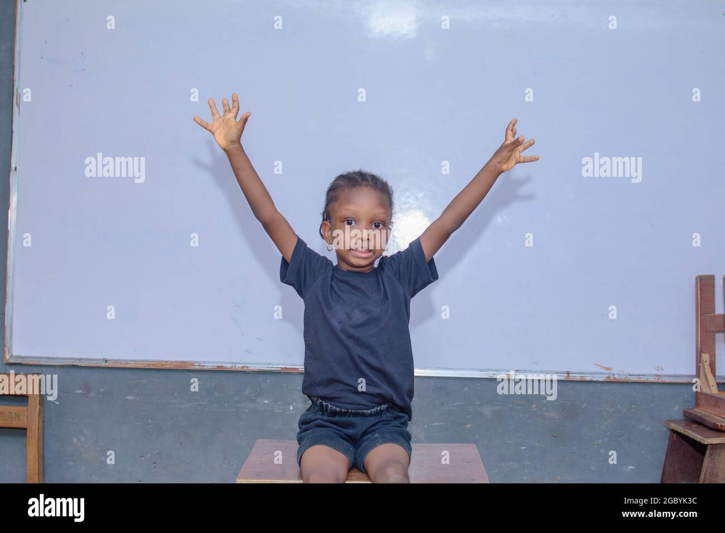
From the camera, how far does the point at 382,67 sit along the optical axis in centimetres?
243

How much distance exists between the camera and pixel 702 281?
7.69 feet

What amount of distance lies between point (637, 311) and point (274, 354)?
4.67 ft

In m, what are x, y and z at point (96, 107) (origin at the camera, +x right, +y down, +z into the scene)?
(-1.08, -0.64, 2.51)

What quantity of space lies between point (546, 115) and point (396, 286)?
1047mm

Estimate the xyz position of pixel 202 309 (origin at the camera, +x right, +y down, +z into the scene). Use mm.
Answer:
(-633, 171, 2455)

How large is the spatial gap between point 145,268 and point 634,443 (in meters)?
2.04

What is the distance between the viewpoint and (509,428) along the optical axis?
2.42 metres

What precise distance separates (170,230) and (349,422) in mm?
1185

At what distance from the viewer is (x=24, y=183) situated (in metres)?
2.52

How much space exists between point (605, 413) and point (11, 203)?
2.51 meters

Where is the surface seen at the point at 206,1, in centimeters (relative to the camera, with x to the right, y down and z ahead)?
(-63, -106, 248)

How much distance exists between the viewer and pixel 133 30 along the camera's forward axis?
2.50 m

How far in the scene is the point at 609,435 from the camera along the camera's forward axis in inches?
94.8

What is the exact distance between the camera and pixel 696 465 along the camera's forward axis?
2.35m

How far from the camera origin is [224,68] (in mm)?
2467

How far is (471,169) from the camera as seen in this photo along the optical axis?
7.96ft

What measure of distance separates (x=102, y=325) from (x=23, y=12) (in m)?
1.32
